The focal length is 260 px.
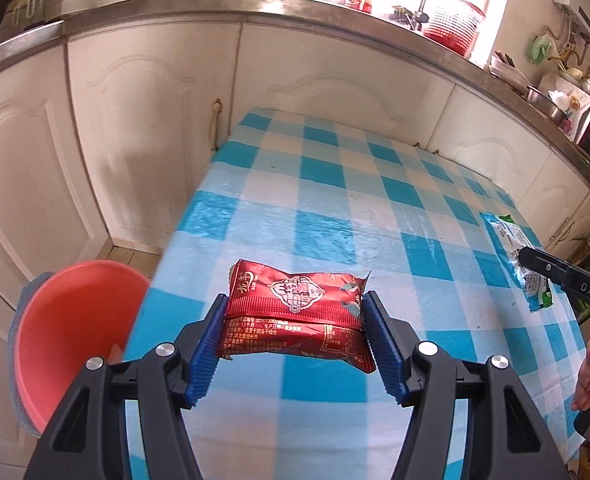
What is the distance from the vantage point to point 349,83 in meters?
0.393

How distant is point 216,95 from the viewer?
16.29 inches

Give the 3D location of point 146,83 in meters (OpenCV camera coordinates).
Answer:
(-0.292, -0.304, 0.381)

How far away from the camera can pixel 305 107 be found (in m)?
0.433

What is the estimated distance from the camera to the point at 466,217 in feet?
1.070

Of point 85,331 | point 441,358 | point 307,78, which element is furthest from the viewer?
point 307,78

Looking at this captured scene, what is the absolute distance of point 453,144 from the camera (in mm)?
461

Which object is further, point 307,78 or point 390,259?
point 307,78

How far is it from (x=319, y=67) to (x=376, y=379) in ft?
1.471

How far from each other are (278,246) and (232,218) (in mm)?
50

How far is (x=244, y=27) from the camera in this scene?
0.319 m

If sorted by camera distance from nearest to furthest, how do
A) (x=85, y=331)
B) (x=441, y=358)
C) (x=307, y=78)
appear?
(x=441, y=358) < (x=85, y=331) < (x=307, y=78)

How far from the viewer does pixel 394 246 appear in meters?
0.246

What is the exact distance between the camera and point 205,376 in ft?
0.257

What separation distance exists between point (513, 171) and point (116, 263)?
836 millimetres

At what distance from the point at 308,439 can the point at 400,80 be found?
51.2 centimetres

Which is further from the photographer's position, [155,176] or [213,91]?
[155,176]

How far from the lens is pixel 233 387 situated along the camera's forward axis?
0.132 meters

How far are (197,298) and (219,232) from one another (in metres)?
0.064

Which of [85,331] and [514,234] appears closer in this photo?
[514,234]

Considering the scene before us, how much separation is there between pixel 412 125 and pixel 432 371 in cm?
50.2

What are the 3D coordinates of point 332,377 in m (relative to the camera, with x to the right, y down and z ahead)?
(0.024, 0.088, 0.148)

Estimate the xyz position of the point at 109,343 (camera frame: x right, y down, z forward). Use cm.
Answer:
(-30.0, 17.0, 31.8)
